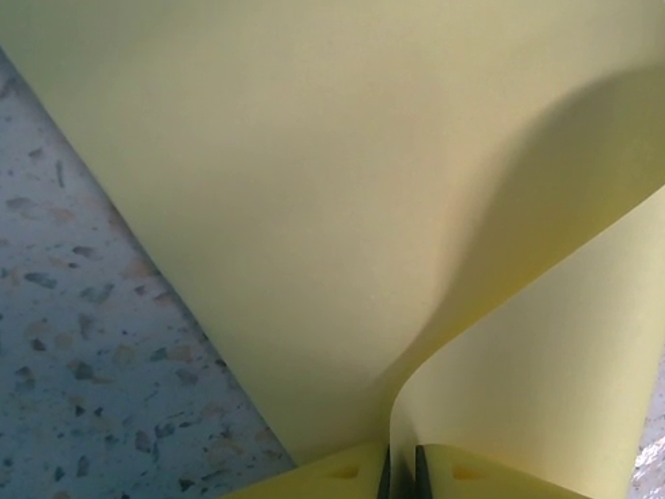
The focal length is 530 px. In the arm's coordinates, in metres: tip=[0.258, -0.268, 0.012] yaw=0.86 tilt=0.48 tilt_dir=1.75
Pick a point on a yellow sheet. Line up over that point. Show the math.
Yellow sheet: pixel (409, 174)
Where the gripper would land: (406, 468)
Offset right in the picture ≈ 0.000 m
Offset up in the picture ≈ 0.052 m
Picture right, in the arm's axes = (cos(yaw), sin(yaw)) = (cos(0.86), sin(0.86)) = (0.652, 0.758)
Picture up, in the arm's axes = (-sin(yaw), cos(yaw)) = (-0.758, 0.652)
Move = offset right × picture right + offset up × picture up = 0.000 × (0.652, 0.758) + 0.052 × (-0.758, 0.652) = (-0.039, 0.034) m
Target = tip + move = (0.258, -0.268) + (-0.039, 0.034) = (0.219, -0.234) m
Distance to move = √((-0.039)² + 0.034²) = 0.052 m
Lined up already (within 0.02 m)? 0.052 ≥ 0.02, so no
